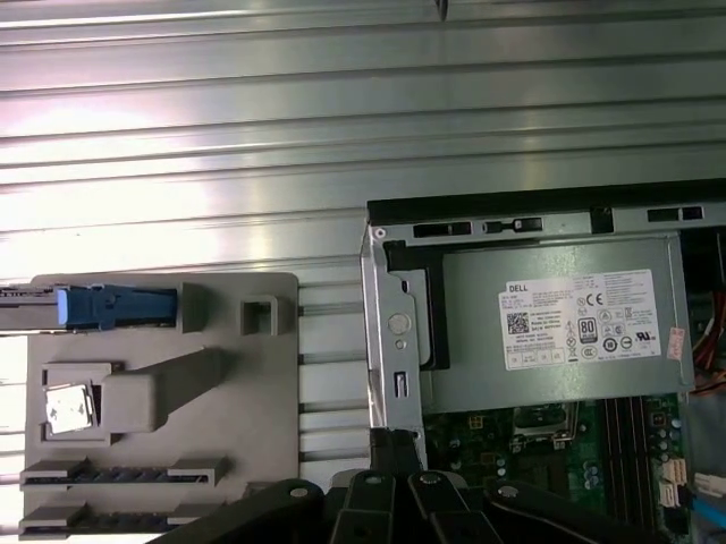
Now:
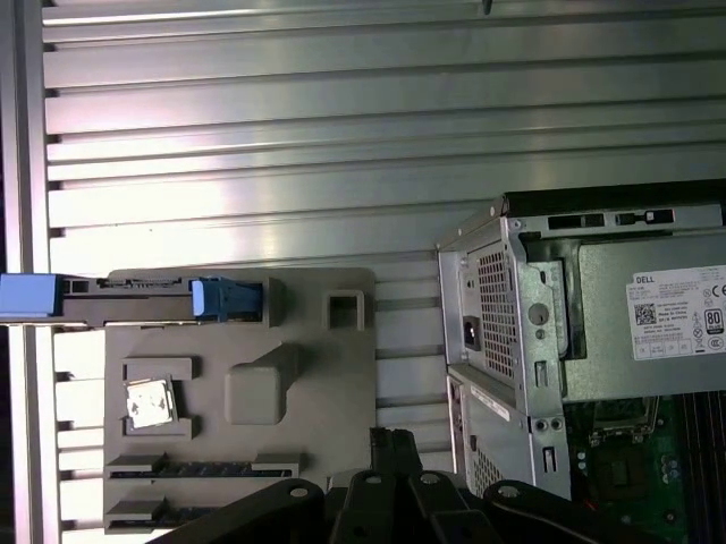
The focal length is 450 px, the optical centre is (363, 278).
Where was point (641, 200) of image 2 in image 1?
[512, 207]
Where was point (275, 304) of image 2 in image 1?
[191, 309]
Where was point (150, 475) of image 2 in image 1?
[66, 481]
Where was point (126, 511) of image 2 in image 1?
[42, 517]
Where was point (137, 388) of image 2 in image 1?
[56, 393]
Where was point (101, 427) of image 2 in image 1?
[22, 433]
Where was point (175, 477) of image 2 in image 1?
[91, 483]
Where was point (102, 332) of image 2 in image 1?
[25, 338]
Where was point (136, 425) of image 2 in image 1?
[55, 430]
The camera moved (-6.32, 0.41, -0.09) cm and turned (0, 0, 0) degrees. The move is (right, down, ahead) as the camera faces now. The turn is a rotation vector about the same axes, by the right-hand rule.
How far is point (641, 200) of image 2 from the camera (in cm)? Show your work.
Same point in image 1: (512, 207)
Lens distortion: small
Corrected for the turn = (512, 207) rotated by (0, 0, 0) degrees = (512, 207)
Disparity in x = 512 - 641 = -129 px
Pixels from centre = 512 - 363 = 149 px
Depth = (focal length × move right - pixels from centre × move ahead) / disparity = (450 × (-6.32) - 149 × (-0.09)) / (-129) = (-2844 - (-13.41)) / (-129) = -2830.59 / (-129) = 21.9 cm
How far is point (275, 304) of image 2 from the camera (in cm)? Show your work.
Same point in image 1: (191, 309)
Lens distortion: small
Corrected for the turn = (191, 309) rotated by (0, 0, 0) degrees = (191, 309)
Disparity in x = 191 - 275 = -84 px
Pixels from centre = 191 - 363 = -172 px
Depth = (focal length × move right - pixels from centre × move ahead) / disparity = (450 × (-6.32) - (-172) × (-0.09)) / (-84) = (-2844 - 15.48) / (-84) = -2859.48 / (-84) = 34.0 cm
